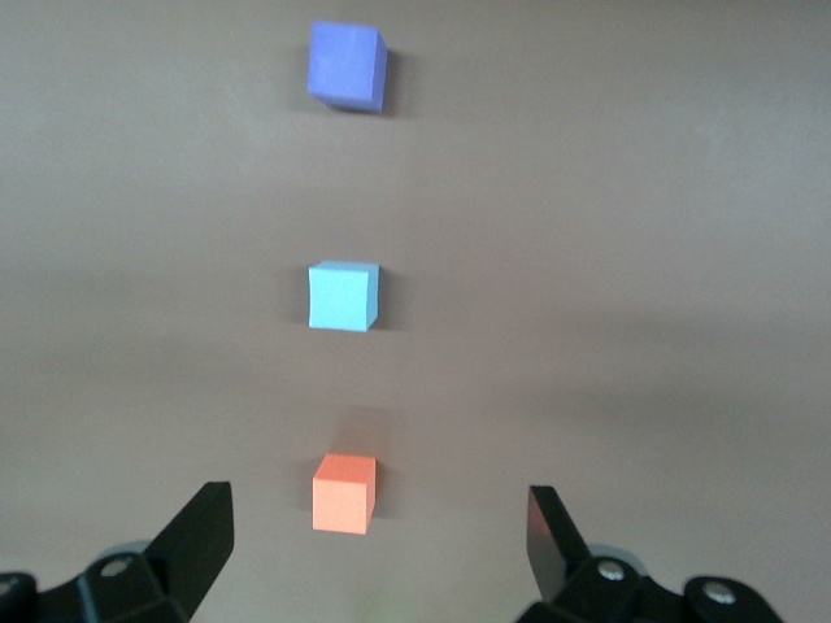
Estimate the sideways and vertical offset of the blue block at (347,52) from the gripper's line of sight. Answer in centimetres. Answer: 5.0 to the left and 25.8 up
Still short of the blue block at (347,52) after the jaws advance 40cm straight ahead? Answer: no
